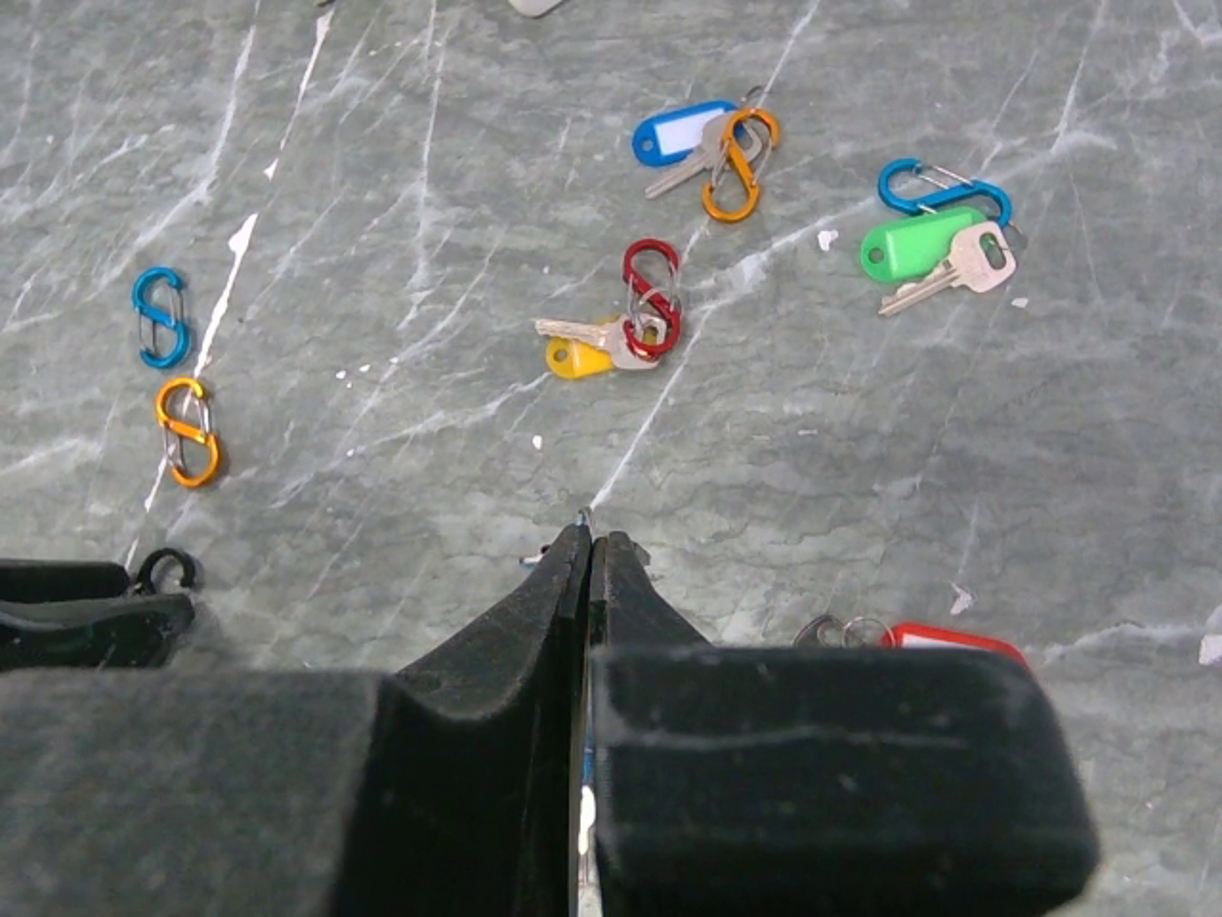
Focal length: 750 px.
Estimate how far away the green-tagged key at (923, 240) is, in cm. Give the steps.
Actual size ≈ 2.1 cm
Opposite edges: (918, 217), (930, 271)
Apparent size = √((930 − 918)² + (271 − 217)²) = 55 px
Distance from the camera = focal length × actual size ÷ apparent size = 750 × 2.1 ÷ 55 = 28.6 cm
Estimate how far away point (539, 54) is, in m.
0.347
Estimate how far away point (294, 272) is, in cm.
33.6
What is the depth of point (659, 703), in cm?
3.3
